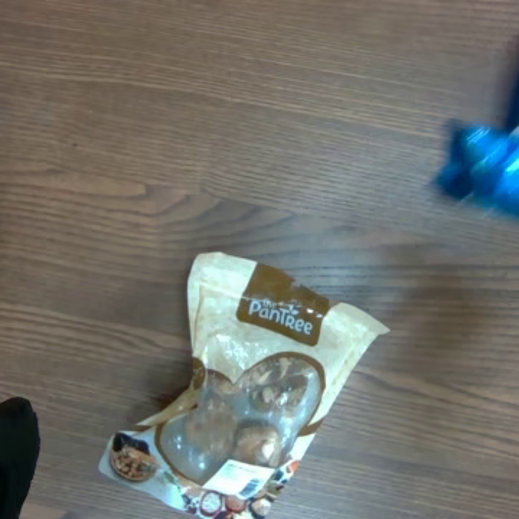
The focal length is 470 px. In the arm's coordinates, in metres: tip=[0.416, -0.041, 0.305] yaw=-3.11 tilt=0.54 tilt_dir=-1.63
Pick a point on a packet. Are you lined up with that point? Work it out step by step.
Packet: at (211, 454)
Spot straight below the gripper: (260, 333)
Offset right in the image ≈ -0.035 m
Offset up in the image ≈ -0.087 m
Image right, in the arm's axes = (cos(yaw), sin(yaw)) = (cos(-3.11), sin(-3.11)) = (-1.000, -0.032)
Image up, in the arm's axes = (-sin(yaw), cos(yaw)) = (0.032, -1.000)
Move = offset right × image right + offset up × image up = -0.035 × (-1.000, -0.032) + (-0.087) × (0.032, -1.000) = (0.032, 0.088) m
New position = tip + move = (0.416, -0.041) + (0.032, 0.088) = (0.448, 0.047) m
Distance to move = √(0.032² + 0.088²) = 0.094 m
Lined up (within 0.02 m)? 0.094 ≥ 0.02, so no
